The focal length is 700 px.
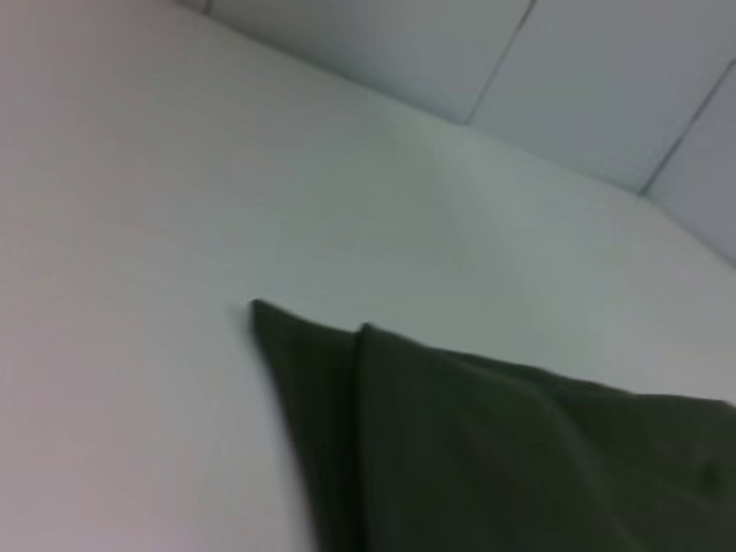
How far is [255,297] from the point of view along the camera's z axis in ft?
1.204

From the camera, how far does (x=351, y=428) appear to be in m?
0.304

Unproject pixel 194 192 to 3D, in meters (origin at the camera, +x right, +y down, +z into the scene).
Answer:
(-0.104, -0.056, 0.441)

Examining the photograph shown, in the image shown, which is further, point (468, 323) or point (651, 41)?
point (651, 41)

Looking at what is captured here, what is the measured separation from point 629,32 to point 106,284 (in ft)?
3.076

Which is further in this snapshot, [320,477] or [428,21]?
[428,21]

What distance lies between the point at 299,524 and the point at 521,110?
897 millimetres

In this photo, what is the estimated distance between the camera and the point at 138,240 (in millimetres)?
365

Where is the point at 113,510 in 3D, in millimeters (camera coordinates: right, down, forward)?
(-78, 72, 223)

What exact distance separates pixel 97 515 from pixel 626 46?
102.9 cm

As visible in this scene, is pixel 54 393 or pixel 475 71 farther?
pixel 475 71

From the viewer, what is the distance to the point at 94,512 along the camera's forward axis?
0.718 ft

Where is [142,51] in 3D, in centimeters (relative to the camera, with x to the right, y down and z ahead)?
(-19.7, -20.7, 63.6)

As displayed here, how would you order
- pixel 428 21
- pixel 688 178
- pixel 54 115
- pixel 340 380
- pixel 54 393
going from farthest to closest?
pixel 688 178, pixel 428 21, pixel 54 115, pixel 340 380, pixel 54 393

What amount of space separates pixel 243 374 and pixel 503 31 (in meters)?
0.800

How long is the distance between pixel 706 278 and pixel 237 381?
762mm

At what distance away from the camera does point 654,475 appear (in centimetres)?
38.9

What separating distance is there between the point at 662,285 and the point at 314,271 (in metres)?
0.488

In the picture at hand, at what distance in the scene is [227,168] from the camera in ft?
1.633

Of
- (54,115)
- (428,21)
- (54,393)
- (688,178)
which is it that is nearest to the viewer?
(54,393)

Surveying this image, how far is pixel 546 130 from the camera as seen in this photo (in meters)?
1.070

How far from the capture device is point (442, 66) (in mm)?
968

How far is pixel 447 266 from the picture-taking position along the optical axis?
0.526 metres
